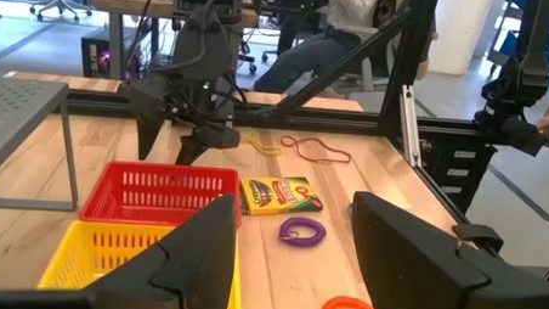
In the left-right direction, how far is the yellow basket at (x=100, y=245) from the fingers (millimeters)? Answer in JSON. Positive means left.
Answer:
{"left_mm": 165}
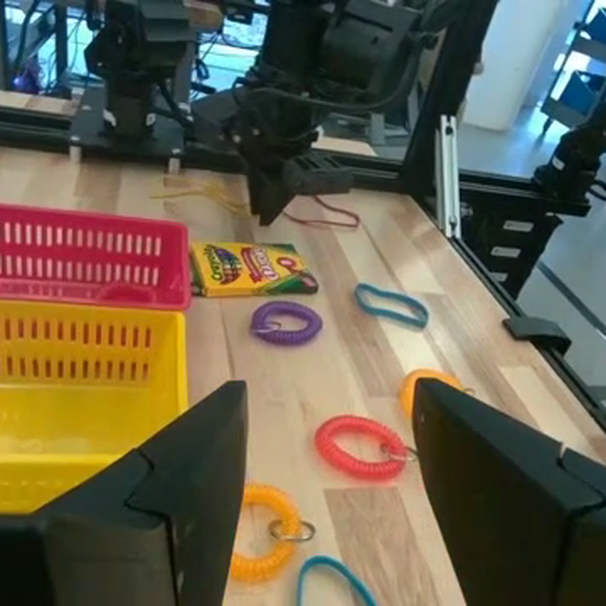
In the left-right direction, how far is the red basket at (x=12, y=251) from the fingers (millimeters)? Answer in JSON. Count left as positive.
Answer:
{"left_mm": 211}
